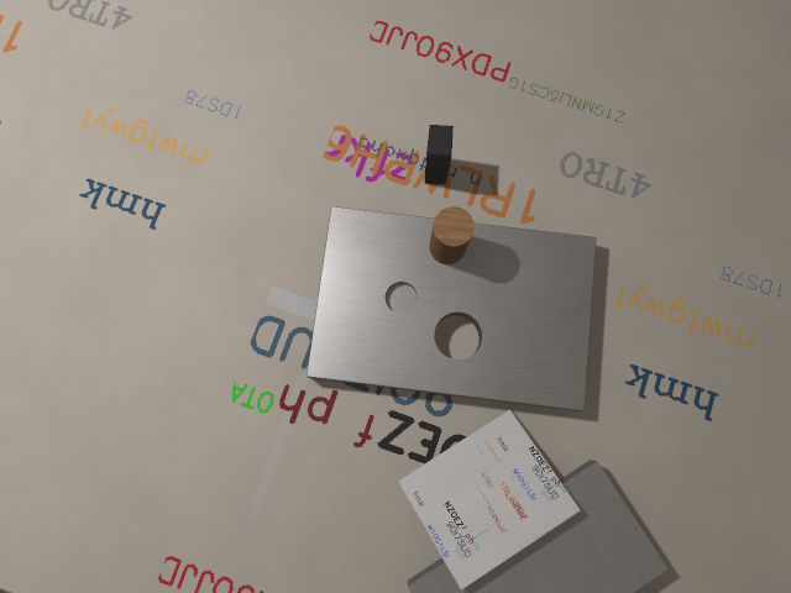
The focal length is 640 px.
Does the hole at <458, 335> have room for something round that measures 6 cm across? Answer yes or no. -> no
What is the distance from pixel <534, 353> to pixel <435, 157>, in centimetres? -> 14
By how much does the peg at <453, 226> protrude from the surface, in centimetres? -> 5
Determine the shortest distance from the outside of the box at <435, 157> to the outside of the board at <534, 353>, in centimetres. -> 3
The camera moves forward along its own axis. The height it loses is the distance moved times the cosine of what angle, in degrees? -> 10
